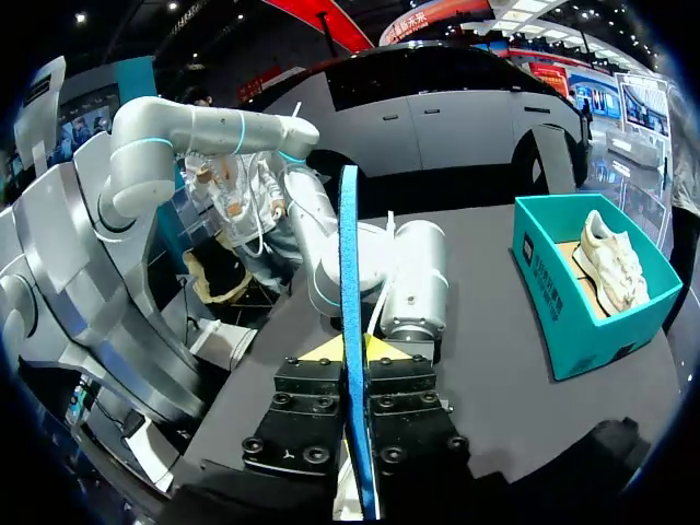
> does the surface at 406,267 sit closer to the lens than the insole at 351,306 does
No.
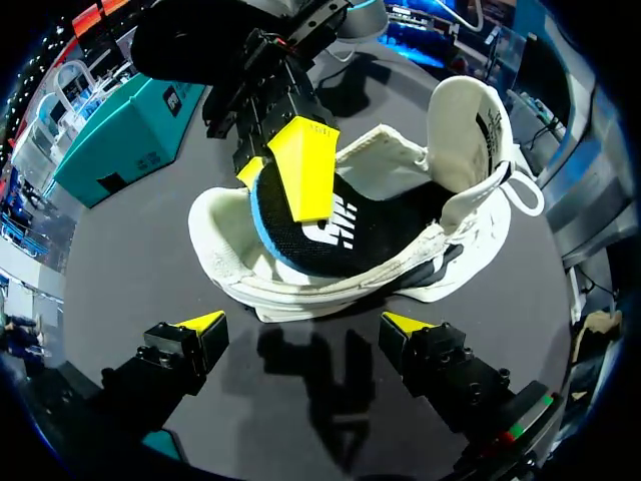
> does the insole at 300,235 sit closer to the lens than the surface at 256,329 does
Yes.
